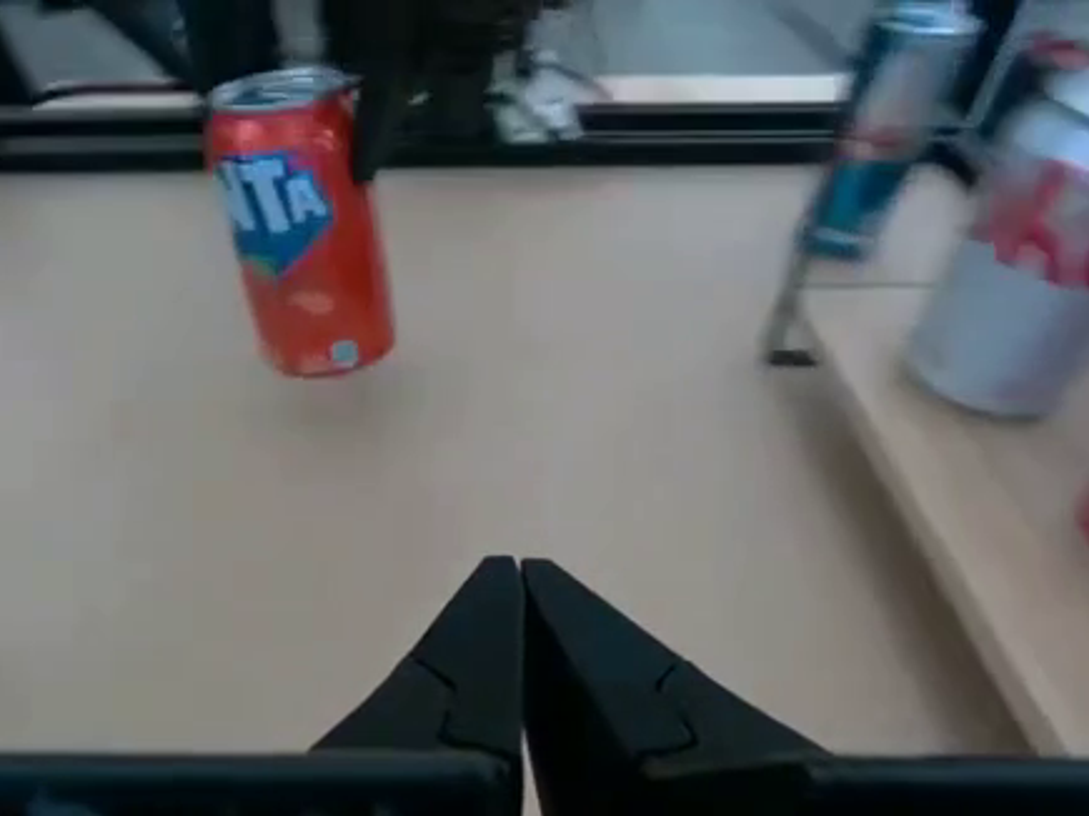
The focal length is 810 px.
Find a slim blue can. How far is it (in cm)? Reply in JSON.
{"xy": [920, 36], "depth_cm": 42.1}
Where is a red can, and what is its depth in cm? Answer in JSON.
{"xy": [279, 126], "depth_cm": 29.7}
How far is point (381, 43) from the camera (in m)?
0.294
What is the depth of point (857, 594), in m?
0.320
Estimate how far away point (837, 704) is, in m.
0.279
